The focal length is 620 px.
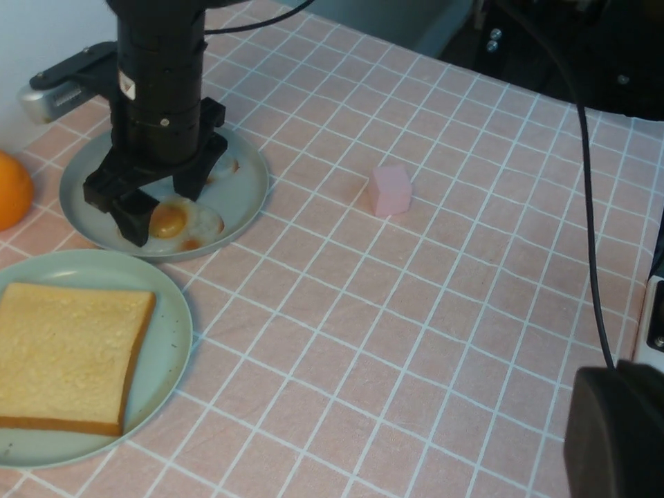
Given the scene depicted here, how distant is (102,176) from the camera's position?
0.525 meters

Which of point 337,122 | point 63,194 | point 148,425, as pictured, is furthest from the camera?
point 337,122

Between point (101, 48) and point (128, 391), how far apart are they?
273 mm

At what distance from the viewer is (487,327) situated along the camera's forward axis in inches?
22.18

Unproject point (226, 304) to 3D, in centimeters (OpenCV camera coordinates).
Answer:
(-9.3, 4.9, 55.7)

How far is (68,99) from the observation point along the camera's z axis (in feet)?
1.635

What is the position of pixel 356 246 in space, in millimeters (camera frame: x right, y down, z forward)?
(24, -2, 617)

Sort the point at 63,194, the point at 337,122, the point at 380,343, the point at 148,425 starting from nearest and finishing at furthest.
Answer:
the point at 148,425 < the point at 380,343 < the point at 63,194 < the point at 337,122

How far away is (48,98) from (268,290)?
0.231 meters

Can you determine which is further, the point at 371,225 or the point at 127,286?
the point at 371,225

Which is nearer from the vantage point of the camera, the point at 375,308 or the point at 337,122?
the point at 375,308

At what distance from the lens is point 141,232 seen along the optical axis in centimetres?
56.0

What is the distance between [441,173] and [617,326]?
0.251 metres

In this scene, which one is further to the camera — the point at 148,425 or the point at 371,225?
the point at 371,225

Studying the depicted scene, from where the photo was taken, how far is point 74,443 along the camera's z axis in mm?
460

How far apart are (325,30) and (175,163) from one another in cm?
45.1

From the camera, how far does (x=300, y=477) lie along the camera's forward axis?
458mm

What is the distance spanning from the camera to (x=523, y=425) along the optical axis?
0.499 m

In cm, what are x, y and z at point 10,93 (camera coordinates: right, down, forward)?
(-30.8, -14.9, 62.7)

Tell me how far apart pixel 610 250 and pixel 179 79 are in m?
0.455

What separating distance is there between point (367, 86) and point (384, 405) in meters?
0.457

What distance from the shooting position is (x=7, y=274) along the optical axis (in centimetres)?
53.9

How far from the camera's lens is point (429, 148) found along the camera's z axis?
0.733 meters
